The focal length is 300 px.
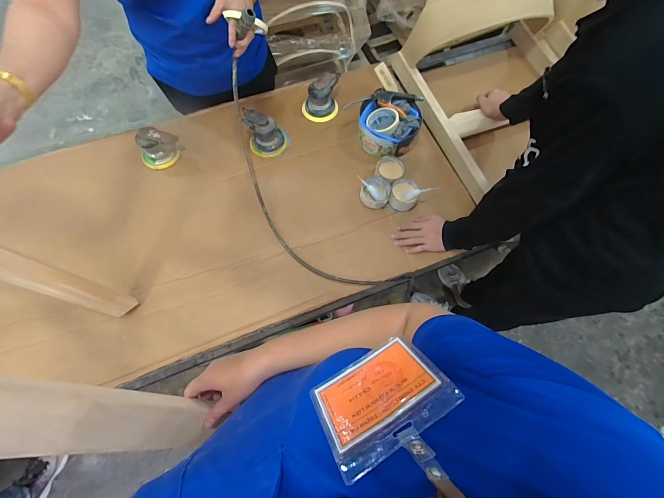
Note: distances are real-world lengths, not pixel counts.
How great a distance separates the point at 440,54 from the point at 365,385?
1.201m

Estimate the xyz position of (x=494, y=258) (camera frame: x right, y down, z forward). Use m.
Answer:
(0.847, 0.048, 1.540)

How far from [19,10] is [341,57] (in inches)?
57.54

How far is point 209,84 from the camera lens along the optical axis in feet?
2.844

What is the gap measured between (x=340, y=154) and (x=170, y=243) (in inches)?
22.21

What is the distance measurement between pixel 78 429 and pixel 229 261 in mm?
546

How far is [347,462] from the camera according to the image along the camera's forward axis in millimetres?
204

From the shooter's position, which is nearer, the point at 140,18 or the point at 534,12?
the point at 140,18

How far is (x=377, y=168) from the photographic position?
861mm

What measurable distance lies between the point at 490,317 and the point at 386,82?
79.0 cm

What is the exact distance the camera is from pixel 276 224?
2.730 feet

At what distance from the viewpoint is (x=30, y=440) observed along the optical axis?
0.257 metres

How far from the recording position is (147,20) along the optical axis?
27.58 inches

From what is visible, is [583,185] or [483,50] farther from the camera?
[483,50]

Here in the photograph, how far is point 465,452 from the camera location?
186 millimetres

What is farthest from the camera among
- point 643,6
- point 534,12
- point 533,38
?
point 533,38

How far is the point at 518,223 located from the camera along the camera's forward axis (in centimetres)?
59.8

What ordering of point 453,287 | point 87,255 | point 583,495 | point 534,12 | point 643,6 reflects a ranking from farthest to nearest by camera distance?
point 453,287
point 534,12
point 87,255
point 643,6
point 583,495

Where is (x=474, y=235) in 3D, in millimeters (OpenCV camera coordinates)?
(328, -31, 681)

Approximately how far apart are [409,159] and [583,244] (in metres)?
0.500

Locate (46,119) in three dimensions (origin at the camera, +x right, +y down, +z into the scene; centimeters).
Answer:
(-176.0, -80.3, 182.7)

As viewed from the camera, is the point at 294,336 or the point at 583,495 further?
the point at 294,336

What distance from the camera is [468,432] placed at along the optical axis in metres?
0.194
